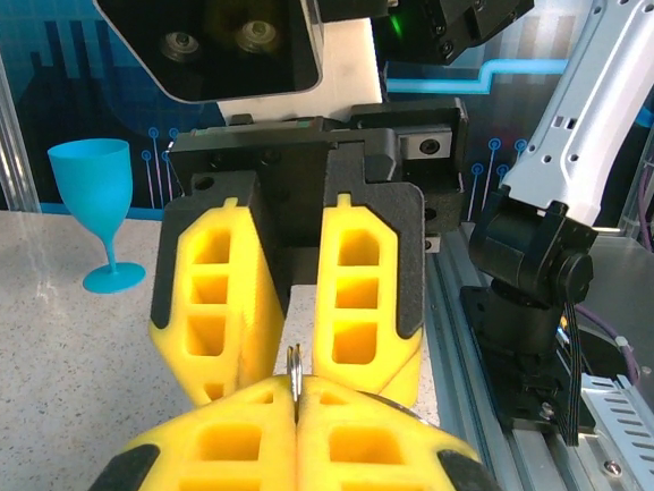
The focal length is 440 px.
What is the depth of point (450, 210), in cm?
14.5
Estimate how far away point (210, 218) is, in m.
0.123
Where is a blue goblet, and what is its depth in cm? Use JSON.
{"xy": [93, 175], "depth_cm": 45.6}
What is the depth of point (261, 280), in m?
0.127
